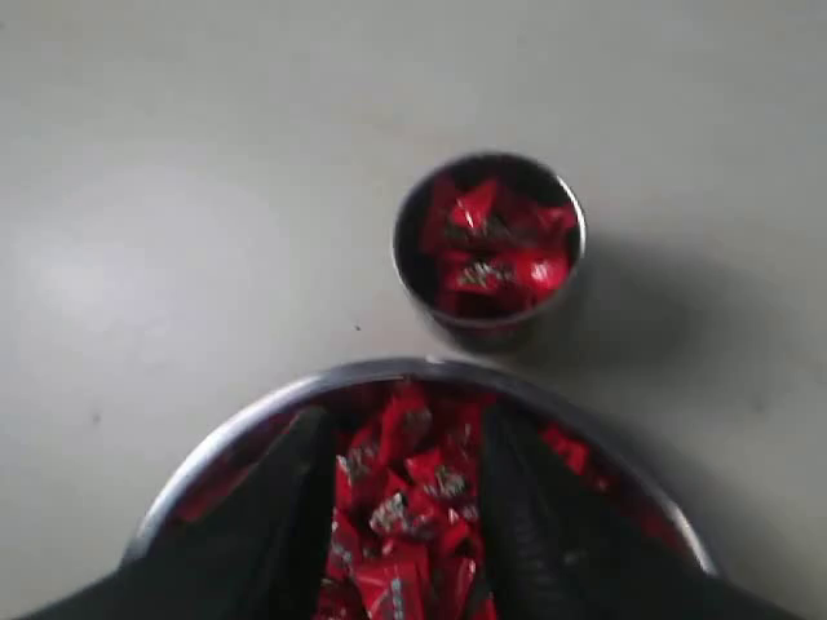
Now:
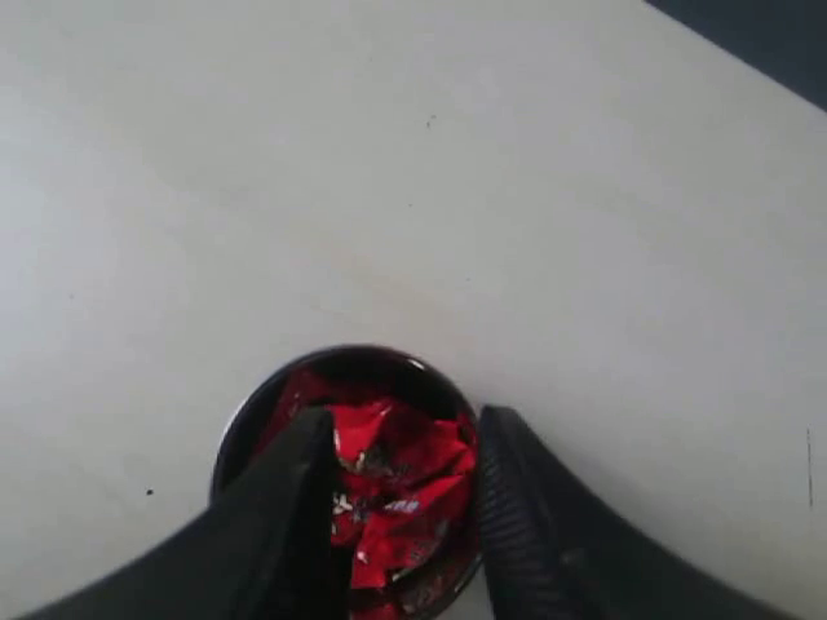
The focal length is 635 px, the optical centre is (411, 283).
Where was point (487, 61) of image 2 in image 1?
out of view
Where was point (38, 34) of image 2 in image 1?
[239, 50]
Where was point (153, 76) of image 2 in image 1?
[316, 57]
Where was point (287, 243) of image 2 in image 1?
[425, 146]
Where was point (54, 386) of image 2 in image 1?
[286, 271]
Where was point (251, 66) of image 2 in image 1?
[380, 32]
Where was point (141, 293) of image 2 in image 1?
[331, 201]
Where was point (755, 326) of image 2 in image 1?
out of view
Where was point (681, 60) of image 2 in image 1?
out of view
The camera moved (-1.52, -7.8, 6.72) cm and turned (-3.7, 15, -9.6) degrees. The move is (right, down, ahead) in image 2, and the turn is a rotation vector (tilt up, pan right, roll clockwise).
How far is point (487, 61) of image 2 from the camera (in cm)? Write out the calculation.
Same point in image 1: out of view, so can't triangulate
Estimated depth ≈ 26.0 cm
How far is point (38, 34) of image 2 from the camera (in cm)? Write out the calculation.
Same point in image 1: (239, 50)
Lens distortion: small
With the camera's turn undone = (239, 50) rotated by (3.7, -15, 9.6) degrees = (88, -71)
Disparity in y = -71 - 34 = -105 px
Pixels from centre = -71 - 283 = -354 px
Depth = (focal length * move down - pixels from centre * move ahead) / disparity = (635 * (-7.8) - (-354) * 6.72) / (-105) = (-4953 - (-2378.88)) / (-105) = -2574.12 / (-105) = 24.5 cm
